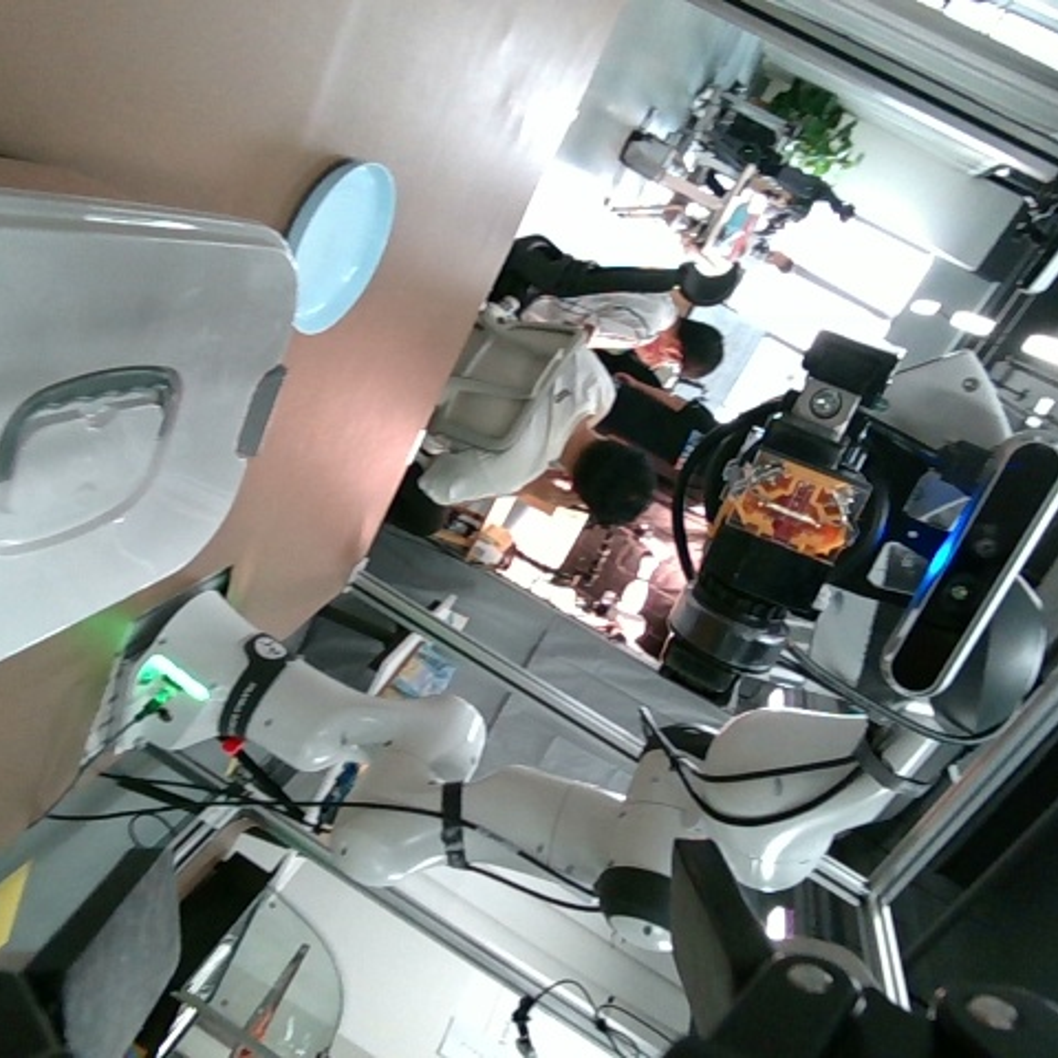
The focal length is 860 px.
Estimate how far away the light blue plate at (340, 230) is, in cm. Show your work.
Real span: about 18.1 cm
Opposite edges: (297, 330), (371, 163)
Span in the image = sqrt((371 - 297)^2 + (330 - 163)^2) = 183 px
Distance from the camera = focal length * real span / span in the image = 860 * 18.1 / 183 = 85.1 cm
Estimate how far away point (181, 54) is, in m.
0.554
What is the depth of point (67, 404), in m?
0.390
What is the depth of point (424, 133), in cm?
94.0
